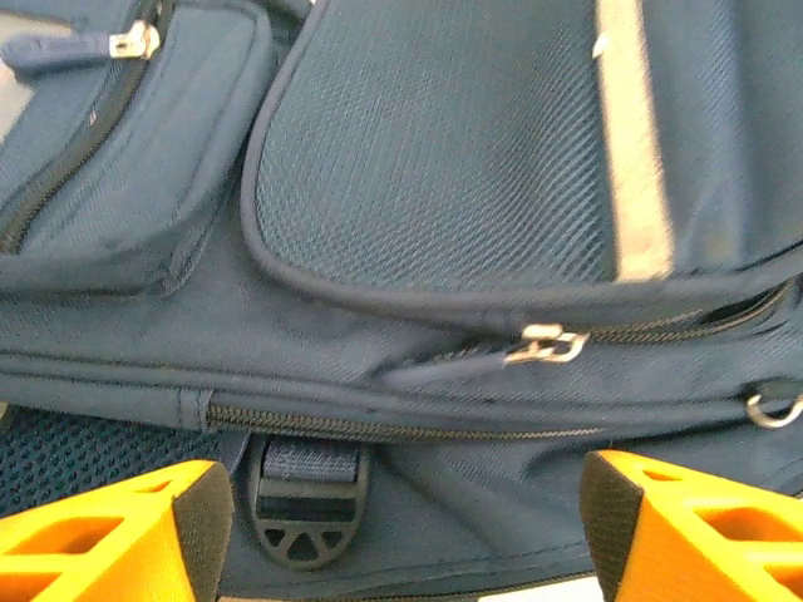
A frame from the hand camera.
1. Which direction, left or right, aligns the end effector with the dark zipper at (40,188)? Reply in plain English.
Left.
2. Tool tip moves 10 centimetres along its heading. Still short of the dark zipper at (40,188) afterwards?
no
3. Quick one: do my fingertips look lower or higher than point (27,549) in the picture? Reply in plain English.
The fingertips are higher in the picture.
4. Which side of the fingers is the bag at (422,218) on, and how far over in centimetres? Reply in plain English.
Approximately 0.5 centimetres to the right.
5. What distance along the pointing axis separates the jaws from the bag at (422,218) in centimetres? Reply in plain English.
Looks like 4.5 centimetres.
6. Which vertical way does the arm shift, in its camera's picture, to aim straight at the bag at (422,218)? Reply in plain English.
Move the hand up.
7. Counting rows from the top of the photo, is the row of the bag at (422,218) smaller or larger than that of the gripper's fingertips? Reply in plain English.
The row number is smaller for the bag at (422,218).
